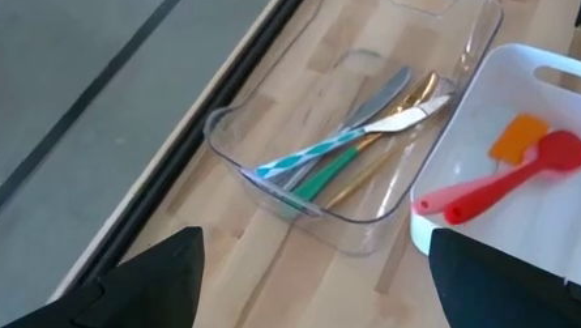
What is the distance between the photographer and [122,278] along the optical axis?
0.243 ft

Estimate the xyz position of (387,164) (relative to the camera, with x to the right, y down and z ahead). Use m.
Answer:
(0.095, 0.000, 0.422)

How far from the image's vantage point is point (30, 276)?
135.0 centimetres

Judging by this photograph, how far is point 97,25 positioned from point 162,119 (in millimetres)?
706

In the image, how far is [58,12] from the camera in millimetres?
2019

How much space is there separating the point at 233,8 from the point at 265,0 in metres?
0.147

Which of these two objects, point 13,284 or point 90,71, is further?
point 90,71

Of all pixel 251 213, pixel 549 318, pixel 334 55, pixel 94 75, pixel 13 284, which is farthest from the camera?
pixel 94 75

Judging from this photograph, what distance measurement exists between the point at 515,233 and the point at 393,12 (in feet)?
0.986

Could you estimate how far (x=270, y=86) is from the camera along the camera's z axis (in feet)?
1.616

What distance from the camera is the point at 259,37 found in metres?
0.520

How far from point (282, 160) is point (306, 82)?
0.117 metres

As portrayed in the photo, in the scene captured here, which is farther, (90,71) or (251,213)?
(90,71)

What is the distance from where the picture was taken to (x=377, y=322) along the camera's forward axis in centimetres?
35.0

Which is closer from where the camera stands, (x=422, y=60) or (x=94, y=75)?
(x=422, y=60)

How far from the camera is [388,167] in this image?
421 mm

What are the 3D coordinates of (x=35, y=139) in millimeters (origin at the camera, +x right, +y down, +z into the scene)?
(-1012, -99, 1642)

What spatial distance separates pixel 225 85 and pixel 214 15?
4.889ft

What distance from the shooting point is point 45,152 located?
1.602 m

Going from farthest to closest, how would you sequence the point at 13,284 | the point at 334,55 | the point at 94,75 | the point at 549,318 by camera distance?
the point at 94,75
the point at 13,284
the point at 334,55
the point at 549,318

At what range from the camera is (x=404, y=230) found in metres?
0.386

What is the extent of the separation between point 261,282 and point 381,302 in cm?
10.6

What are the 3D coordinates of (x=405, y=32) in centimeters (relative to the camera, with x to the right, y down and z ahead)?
(13.6, -15.7, 50.8)
